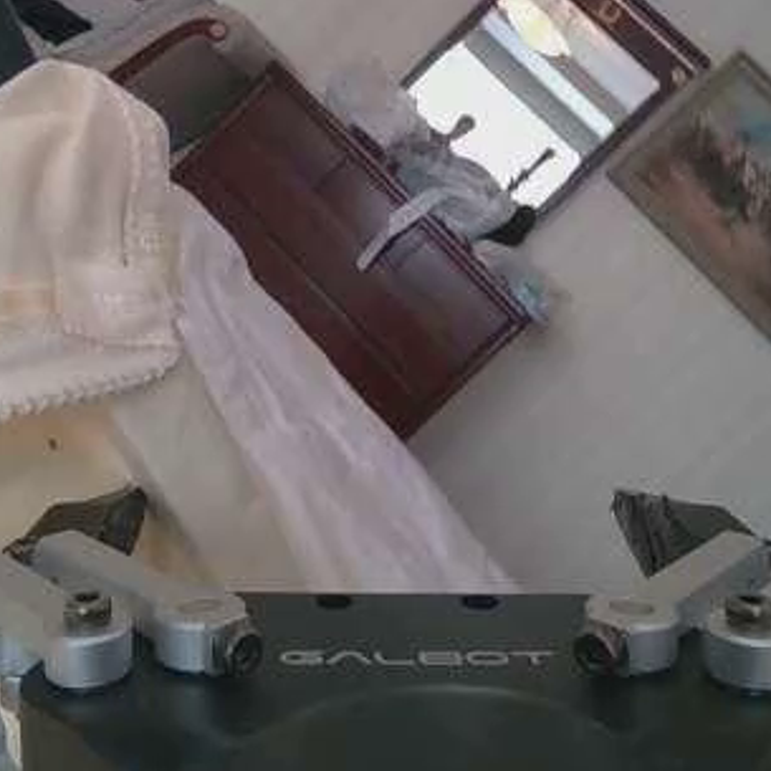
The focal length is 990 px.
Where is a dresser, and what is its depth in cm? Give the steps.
Pixel: (299, 190)
Opposite edges: (223, 124), (469, 378)
Size in the image = sqrt((469 - 223)^2 + (378 - 124)^2) = 354 px
Real size: about 114.0 cm
Depth = focal length * real size / size in the image = 990 * 114.0 / 354 = 318.8 cm
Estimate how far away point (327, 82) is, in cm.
334.0
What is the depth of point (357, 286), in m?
3.122
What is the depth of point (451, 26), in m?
3.573
